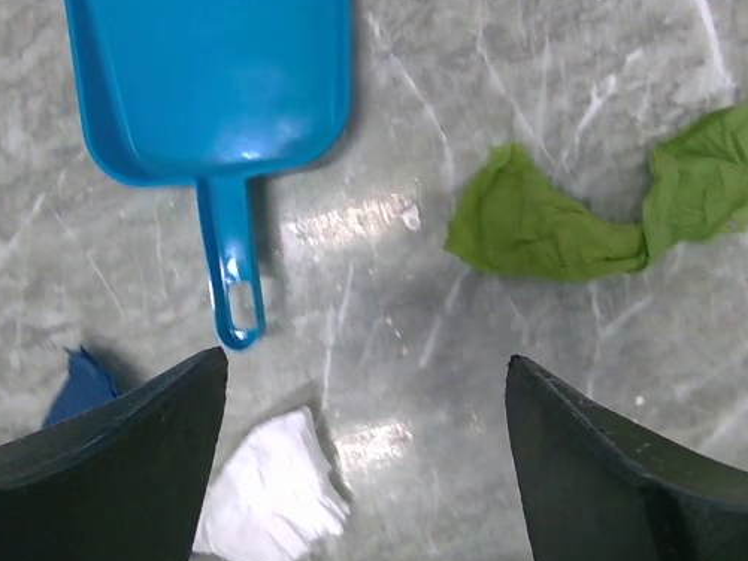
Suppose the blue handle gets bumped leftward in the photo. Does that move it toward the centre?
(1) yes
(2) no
2
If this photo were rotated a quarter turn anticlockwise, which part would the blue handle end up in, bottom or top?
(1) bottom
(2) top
1
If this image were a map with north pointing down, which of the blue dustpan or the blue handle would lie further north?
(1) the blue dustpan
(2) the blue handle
2
